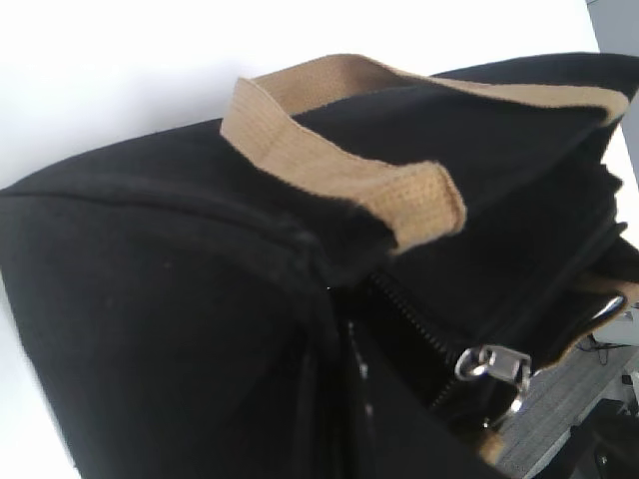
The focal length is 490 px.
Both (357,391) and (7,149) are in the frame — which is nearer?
(357,391)

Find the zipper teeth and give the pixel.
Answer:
(410,317)

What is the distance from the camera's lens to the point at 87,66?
0.28m

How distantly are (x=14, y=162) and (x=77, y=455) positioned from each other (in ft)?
0.49

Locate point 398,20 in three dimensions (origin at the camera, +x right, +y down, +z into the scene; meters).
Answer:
(0.070, -0.180, 0.438)

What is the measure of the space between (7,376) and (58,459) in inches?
1.94

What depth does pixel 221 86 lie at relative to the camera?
1.081ft

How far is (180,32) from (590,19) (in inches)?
24.04

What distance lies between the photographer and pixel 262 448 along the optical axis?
0.222ft

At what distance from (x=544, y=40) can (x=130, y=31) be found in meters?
0.48

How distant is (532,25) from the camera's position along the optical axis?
22.28 inches

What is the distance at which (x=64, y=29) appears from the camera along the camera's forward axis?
0.28 m

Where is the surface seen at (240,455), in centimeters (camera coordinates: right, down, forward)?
(-1.1, 3.1, 6.6)

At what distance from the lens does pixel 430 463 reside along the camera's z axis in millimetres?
65

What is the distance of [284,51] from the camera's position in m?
0.36

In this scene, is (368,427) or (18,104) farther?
(18,104)

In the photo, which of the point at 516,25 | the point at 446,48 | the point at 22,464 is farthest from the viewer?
the point at 516,25

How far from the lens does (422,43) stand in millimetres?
453
